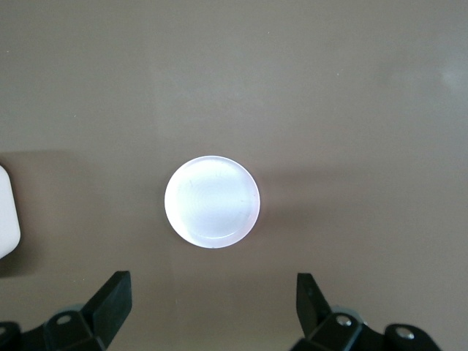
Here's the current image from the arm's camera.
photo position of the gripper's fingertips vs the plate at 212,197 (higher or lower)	lower
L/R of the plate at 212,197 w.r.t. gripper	left
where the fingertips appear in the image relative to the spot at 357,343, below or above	above
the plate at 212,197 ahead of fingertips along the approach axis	0.400 m
